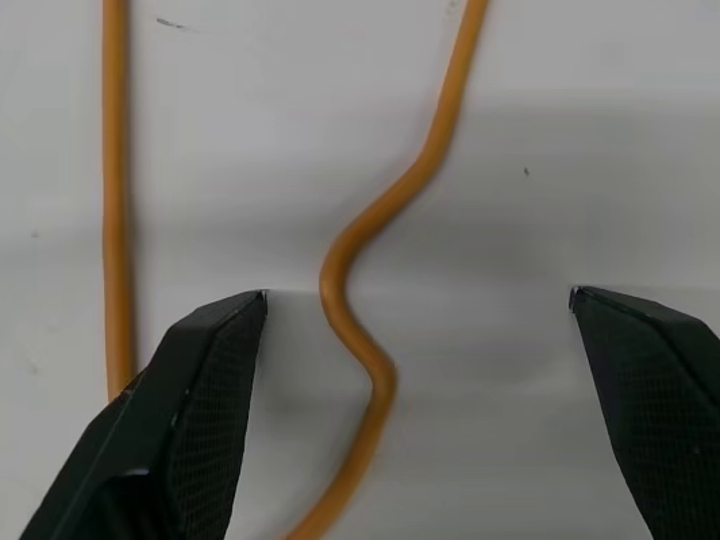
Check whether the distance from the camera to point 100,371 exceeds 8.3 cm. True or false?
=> True.
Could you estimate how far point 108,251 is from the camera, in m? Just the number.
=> 0.103
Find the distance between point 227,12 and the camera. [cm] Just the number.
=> 10.9
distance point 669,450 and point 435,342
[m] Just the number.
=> 0.043
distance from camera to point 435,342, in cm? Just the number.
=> 10.2
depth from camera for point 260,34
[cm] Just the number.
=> 10.9
